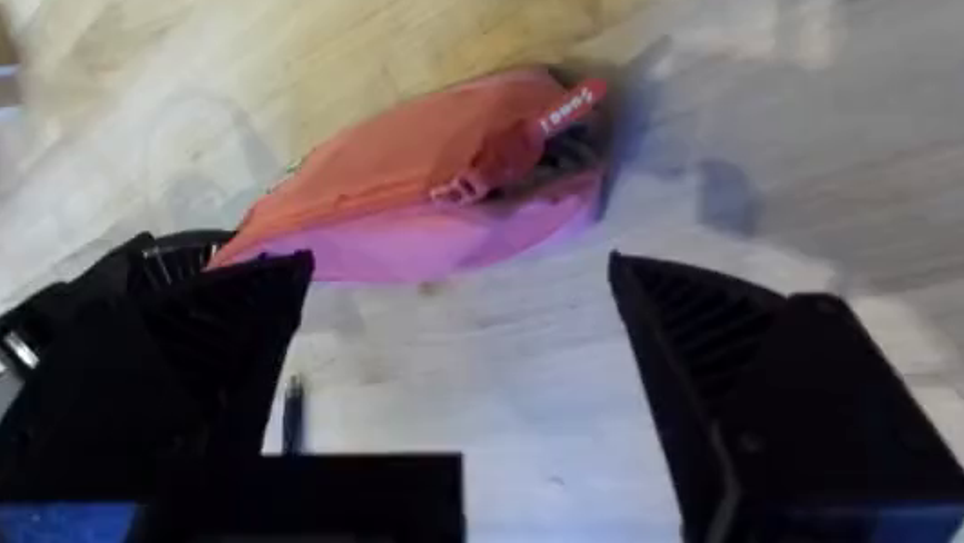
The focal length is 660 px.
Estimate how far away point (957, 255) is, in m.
0.236
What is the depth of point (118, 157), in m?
0.539
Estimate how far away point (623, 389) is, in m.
0.333
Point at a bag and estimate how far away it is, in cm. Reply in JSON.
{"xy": [456, 180], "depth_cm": 24.5}
